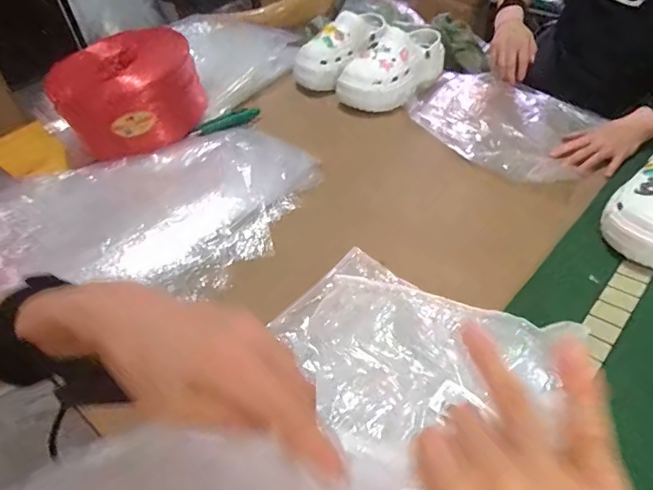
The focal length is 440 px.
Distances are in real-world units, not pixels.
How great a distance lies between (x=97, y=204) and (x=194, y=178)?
0.506ft

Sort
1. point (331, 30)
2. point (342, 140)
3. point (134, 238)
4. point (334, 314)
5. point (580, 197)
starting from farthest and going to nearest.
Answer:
point (331, 30) > point (342, 140) > point (580, 197) > point (134, 238) > point (334, 314)

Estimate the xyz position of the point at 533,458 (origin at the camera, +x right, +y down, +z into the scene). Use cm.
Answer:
(8.2, 8.4, 17.5)

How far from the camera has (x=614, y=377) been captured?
1.628ft

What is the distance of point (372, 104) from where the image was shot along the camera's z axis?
881 millimetres

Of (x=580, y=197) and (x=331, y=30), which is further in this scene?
(x=331, y=30)

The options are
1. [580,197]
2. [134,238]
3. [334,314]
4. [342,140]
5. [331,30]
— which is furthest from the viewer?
[331,30]

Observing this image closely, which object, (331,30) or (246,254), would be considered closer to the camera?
(246,254)

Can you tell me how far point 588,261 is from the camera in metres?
0.620

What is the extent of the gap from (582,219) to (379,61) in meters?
0.462

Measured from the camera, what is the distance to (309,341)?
53.5 centimetres

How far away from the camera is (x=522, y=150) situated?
0.796 meters

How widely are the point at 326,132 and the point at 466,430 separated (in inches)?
28.46

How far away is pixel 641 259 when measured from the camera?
1.962ft

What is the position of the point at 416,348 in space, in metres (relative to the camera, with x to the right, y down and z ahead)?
(0.108, 0.124, 0.530)

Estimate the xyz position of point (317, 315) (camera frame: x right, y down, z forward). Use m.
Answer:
(-0.012, 0.088, 0.554)

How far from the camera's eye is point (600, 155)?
77.2 cm

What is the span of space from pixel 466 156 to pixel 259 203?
0.378m

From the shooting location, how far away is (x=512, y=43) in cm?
93.1

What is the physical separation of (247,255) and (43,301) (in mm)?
407

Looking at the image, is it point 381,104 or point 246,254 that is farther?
point 381,104

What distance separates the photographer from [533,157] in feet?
2.563

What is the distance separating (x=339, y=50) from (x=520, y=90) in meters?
0.399
